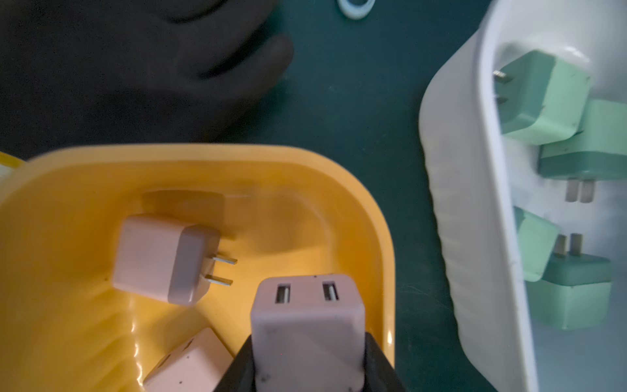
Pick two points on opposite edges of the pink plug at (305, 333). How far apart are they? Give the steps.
Real size ~ 3.7 cm
Endpoints: (251, 333), (364, 333)
Size in pixels = 364 - 251 = 113 px
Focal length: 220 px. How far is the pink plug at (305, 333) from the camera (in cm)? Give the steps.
Depth = focal length * real size / size in pixels = 220 * 3.7 / 113 = 7.2 cm
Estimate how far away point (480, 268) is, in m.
0.115
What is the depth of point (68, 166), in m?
0.081
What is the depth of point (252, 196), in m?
0.144
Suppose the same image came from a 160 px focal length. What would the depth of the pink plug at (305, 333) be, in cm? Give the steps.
Depth = focal length * real size / size in pixels = 160 * 3.7 / 113 = 5.2 cm
